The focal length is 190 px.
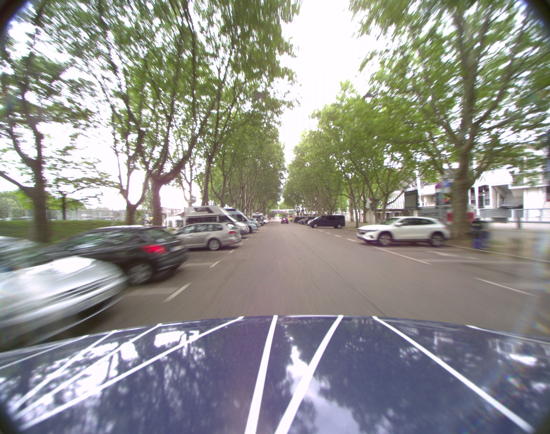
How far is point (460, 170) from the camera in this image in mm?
11364

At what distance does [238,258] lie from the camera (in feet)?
26.3

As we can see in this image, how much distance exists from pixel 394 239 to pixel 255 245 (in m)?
7.54

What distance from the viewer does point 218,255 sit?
8916 mm

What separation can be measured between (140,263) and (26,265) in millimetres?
1721

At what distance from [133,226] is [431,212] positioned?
113 ft

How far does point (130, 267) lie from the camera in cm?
481

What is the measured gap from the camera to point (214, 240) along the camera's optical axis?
9390mm

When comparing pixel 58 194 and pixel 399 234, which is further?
pixel 58 194

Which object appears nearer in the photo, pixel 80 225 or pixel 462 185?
pixel 462 185

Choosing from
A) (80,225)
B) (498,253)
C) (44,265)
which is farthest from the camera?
(80,225)

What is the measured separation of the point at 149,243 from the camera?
4.96 meters

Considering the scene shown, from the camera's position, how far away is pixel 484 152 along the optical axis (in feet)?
66.0

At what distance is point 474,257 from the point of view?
7.97 meters

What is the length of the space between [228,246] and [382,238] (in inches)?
306

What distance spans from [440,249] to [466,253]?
119cm

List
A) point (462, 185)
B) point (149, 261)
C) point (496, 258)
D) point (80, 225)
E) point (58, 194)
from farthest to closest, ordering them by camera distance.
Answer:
1. point (58, 194)
2. point (80, 225)
3. point (462, 185)
4. point (496, 258)
5. point (149, 261)

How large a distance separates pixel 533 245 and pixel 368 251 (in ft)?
23.6

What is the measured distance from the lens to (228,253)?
30.6ft

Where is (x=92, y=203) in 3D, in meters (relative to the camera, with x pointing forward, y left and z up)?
(27.53, 26.20, 2.20)

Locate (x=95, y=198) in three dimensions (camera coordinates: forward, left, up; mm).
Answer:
(23930, 22376, 2507)

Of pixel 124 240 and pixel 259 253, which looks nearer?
pixel 124 240

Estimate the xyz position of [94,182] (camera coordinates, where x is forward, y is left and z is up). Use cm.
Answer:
(2310, 2171, 438)
